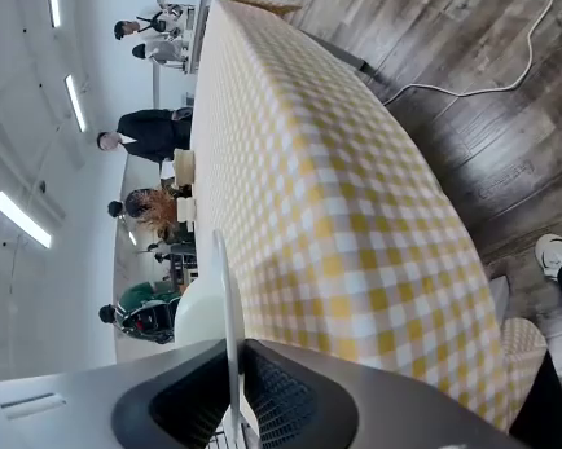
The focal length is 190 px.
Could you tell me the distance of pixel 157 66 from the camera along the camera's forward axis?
3071 mm

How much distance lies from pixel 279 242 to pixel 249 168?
93 mm

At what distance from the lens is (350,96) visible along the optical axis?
0.188 metres

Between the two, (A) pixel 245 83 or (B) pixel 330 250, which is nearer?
(B) pixel 330 250

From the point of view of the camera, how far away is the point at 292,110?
0.132 m

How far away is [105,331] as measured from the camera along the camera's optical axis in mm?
2109

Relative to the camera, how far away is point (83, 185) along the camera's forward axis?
2.913 m

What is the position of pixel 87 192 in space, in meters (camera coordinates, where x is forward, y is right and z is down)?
(2.917, -4.038, -0.801)

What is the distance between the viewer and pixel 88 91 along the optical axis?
259.2 cm

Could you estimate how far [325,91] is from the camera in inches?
6.79

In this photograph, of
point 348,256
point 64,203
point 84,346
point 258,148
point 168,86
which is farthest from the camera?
point 168,86

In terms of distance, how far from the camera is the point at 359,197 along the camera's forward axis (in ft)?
0.370

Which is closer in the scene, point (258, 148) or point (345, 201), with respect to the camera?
point (345, 201)

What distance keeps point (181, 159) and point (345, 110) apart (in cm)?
78.1

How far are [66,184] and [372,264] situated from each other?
201.83 inches

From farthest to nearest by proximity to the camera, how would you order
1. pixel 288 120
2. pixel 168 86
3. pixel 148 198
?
pixel 168 86, pixel 148 198, pixel 288 120

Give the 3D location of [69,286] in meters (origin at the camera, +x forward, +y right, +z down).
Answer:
(2.067, -3.611, 1.034)

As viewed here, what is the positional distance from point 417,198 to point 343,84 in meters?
0.154

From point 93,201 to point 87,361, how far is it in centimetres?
314.2

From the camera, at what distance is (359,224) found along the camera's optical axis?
10.3 centimetres

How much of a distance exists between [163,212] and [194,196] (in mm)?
164

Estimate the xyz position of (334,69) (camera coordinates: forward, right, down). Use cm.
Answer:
(22.8, 7.8, -20.4)

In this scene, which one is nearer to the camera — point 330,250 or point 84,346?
point 330,250
